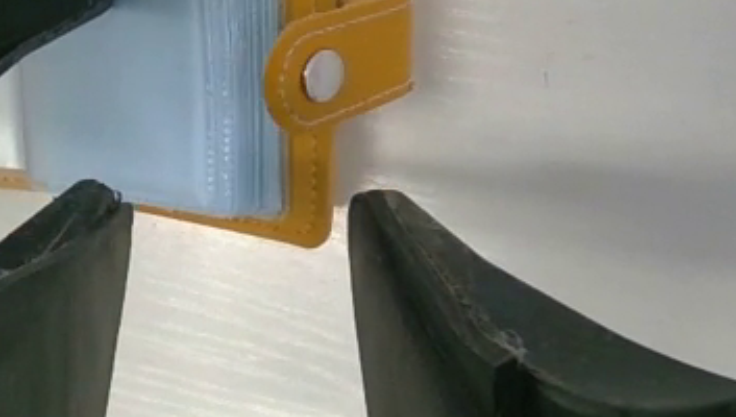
Does the gap between the lens and the point at (x=69, y=21) exceed 8 centimetres? Yep
From the camera's viewpoint, is the point at (x=382, y=247) closer in than the point at (x=361, y=415)? Yep
camera to the point at (x=434, y=359) distance pls 9.3 centimetres
Need to know if the point at (x=526, y=255) is further from the camera than the point at (x=357, y=215). Yep
